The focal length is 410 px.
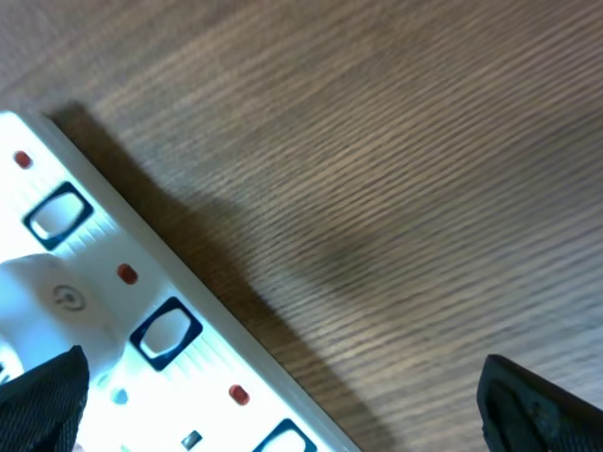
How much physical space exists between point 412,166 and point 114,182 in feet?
0.35

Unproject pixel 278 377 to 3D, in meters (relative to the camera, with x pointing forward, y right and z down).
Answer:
(0.139, -0.008, 0.052)

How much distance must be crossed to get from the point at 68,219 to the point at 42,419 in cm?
7.5

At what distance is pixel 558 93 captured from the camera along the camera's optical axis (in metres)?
0.13

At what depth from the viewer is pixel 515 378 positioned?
0.08m

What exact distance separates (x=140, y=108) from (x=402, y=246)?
106 millimetres

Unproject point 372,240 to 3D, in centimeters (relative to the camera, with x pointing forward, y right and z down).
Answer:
(13.9, 2.4, 0.5)

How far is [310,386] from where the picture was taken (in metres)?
0.15

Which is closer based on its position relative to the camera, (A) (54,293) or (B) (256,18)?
(A) (54,293)

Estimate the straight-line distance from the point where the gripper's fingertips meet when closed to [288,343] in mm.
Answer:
53

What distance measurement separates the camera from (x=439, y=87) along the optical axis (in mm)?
131

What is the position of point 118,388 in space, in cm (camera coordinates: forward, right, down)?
(13.6, -6.2, 5.5)

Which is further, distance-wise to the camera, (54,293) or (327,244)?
(327,244)

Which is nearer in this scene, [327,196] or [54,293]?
[54,293]

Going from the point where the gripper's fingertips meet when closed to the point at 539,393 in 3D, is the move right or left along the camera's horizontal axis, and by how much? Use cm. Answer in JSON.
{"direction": "right", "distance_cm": 4.7}

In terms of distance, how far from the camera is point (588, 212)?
12.8cm

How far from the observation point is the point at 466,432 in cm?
14.1

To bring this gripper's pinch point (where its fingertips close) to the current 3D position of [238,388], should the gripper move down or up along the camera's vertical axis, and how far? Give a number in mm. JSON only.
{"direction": "down", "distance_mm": 18}

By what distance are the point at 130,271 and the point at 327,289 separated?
0.07m

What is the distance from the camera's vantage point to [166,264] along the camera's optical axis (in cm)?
13.8

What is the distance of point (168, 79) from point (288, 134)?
0.05 meters

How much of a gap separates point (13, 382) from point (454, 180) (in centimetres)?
12.7

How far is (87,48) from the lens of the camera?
147mm

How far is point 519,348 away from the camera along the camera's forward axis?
0.14 m

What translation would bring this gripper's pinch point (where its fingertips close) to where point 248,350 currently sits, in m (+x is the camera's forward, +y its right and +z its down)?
(0.042, -0.014, 0.008)
